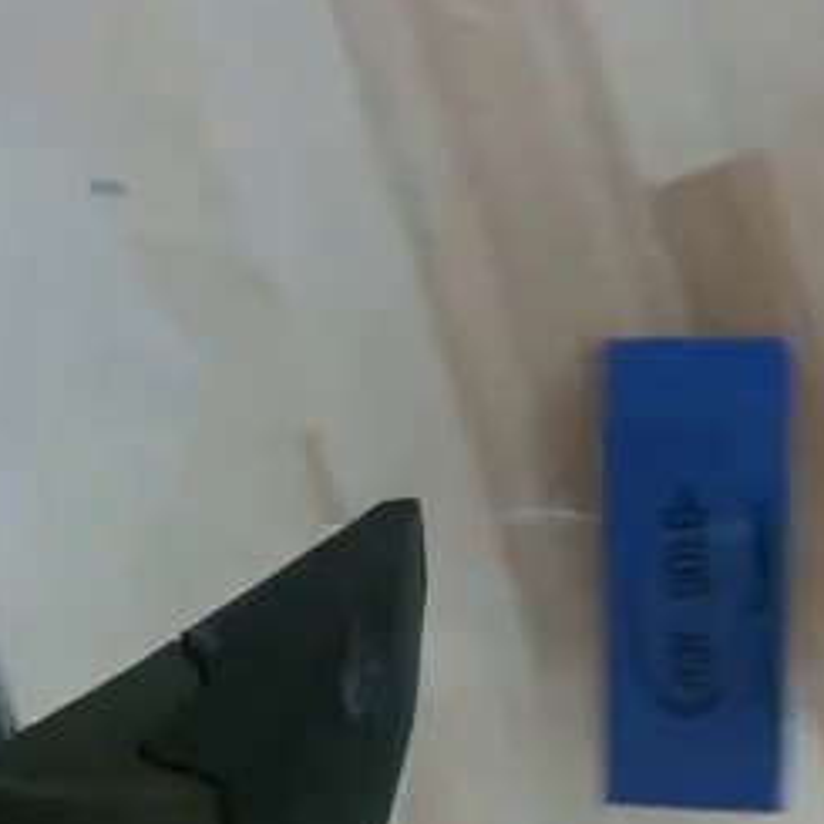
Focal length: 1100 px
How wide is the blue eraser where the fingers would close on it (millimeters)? Somewhere near 18 millimetres.
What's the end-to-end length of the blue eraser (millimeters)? Around 45 millimetres, longest side.
